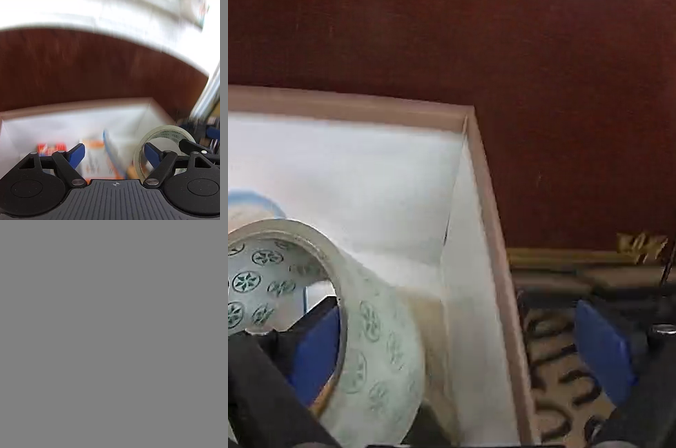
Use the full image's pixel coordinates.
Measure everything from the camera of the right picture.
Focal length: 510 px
Say the depth of pixel (614, 247). Answer in mm. Format: JSON
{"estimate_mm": 358}
How far from the camera would you say the white box at (493, 218) is (mm)? Format: JSON
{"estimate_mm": 217}
For this photo, is pixel (471, 124) or pixel (527, 240) closer to the camera? Format: JSON
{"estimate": "pixel (471, 124)"}
What's the straight distance from pixel (614, 247) over to the white box at (493, 218) (mm)? Format: JSON
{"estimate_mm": 173}
From where this photo was taken, how far away is pixel (551, 301) (mm)? Format: JSON
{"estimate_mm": 330}
Quick one: depth of pixel (581, 253) (mm)? Format: JSON
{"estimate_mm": 357}
Depth of pixel (638, 424) from the viewer (mm)? Format: JSON
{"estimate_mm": 65}
